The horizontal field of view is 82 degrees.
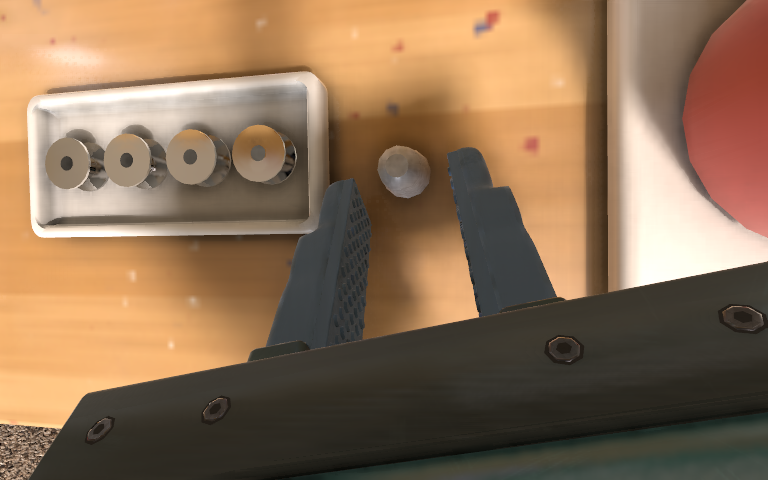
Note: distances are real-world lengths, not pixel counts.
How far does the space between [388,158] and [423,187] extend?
0.024m

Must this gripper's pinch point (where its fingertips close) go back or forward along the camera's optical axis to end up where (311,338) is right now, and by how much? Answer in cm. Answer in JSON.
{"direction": "back", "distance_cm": 6.0}

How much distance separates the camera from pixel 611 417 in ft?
0.160

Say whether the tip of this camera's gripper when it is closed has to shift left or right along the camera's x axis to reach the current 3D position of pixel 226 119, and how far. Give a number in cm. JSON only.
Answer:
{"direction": "left", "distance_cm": 7.1}

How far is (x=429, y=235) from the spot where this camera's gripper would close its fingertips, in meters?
0.026

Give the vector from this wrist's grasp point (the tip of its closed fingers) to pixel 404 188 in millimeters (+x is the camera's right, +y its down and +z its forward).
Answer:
(-1, -1, 3)

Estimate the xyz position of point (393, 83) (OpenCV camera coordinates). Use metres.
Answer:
(0.004, -0.060, 0.171)

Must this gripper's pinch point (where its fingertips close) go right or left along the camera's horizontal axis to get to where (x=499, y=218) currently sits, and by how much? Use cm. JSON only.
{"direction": "right", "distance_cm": 1.9}

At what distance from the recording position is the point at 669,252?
0.446 feet

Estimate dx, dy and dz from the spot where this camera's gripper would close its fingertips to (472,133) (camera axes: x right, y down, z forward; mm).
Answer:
(25, -23, 14)

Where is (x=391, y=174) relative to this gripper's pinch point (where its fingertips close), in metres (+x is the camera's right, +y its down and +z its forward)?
(-0.005, -0.005, -0.002)

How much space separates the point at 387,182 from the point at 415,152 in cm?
1.5

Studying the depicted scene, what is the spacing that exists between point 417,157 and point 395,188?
0.042ft

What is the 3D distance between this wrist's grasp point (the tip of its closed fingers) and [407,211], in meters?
0.021

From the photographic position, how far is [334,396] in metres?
0.062

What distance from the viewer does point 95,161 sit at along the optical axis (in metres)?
0.191

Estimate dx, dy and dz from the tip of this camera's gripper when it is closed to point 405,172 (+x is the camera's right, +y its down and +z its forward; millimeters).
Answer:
(-1, -6, -3)

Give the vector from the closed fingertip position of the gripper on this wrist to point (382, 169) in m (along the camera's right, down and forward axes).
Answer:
(-0.008, -0.007, 0.000)

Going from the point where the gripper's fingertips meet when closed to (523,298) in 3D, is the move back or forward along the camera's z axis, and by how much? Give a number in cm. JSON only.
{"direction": "back", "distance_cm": 6.9}

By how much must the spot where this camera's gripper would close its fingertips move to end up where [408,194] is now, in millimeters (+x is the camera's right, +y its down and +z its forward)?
(1, 0, 14)
